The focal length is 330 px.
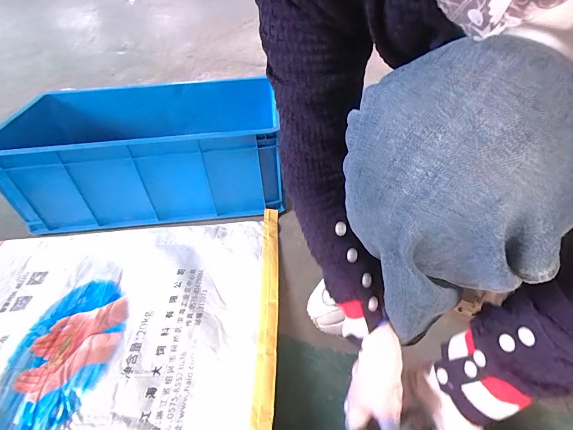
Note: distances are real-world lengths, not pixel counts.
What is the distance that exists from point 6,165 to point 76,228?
0.185 metres

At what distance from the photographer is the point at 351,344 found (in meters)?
0.519

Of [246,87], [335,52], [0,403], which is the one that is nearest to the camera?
[335,52]

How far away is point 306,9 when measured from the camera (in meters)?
0.221

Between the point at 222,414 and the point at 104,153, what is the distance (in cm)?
47.8

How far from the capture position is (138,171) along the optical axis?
0.669 metres

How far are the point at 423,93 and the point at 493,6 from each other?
41 millimetres

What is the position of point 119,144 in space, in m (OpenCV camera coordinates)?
(-0.303, -0.130, 0.606)

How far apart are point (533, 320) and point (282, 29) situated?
0.977ft

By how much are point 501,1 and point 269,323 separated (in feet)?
1.634

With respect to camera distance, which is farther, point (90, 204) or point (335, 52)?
point (90, 204)

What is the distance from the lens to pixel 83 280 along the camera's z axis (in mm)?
654

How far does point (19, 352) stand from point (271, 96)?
0.738m

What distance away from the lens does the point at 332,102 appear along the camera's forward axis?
0.903 feet

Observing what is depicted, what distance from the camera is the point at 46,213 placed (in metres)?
0.726

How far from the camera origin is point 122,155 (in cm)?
62.8

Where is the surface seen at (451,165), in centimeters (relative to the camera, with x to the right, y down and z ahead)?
(7.2, -2.2, 14.2)

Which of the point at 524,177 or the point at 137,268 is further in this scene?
the point at 137,268

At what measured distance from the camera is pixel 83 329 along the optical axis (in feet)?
1.886

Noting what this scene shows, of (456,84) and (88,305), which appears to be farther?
(88,305)

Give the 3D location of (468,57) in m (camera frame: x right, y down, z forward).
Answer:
(0.085, -0.073, 0.148)

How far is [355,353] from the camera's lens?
512 mm

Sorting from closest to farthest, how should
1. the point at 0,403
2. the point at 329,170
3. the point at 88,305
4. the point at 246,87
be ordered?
the point at 329,170 → the point at 0,403 → the point at 88,305 → the point at 246,87
